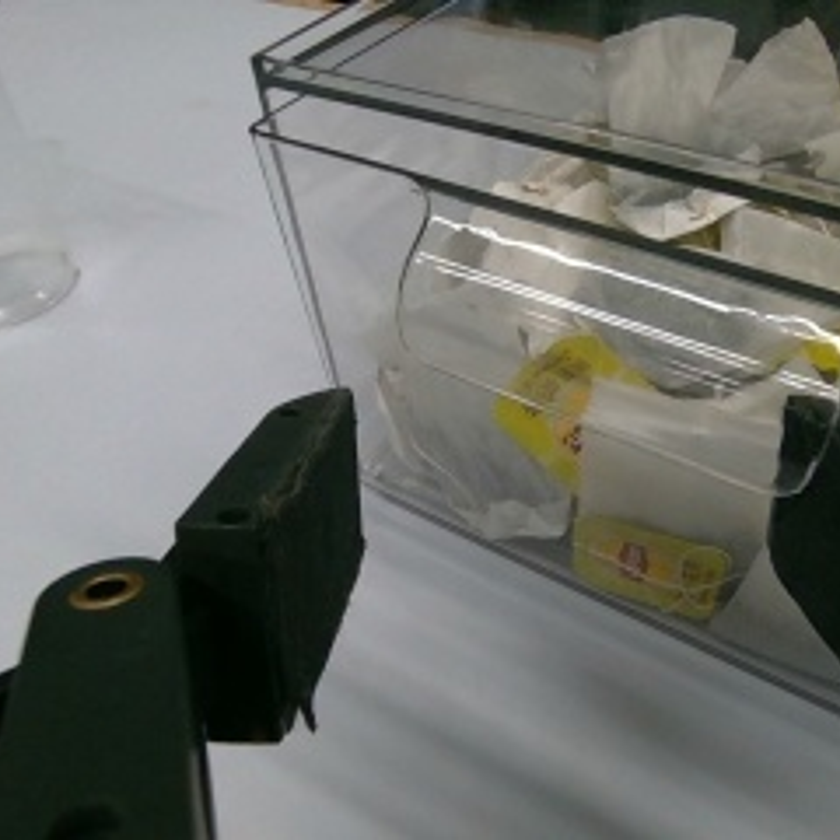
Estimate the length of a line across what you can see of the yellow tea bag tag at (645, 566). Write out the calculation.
True size ≈ 3.1 cm
Edges: (577, 547), (718, 587)
Size in pixels = sqrt((718 - 577)^2 + (587 - 547)^2) = 147 px
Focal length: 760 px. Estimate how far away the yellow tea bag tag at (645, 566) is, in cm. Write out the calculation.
Distance from the camera = focal length * true size / size in pixels = 760 * 3.1 / 147 = 16.0 cm
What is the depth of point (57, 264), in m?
0.263
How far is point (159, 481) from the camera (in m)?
0.212
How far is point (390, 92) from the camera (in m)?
0.124
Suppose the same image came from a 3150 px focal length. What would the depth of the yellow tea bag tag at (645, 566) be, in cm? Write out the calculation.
Distance from the camera = focal length * true size / size in pixels = 3150 * 3.1 / 147 = 66.4 cm
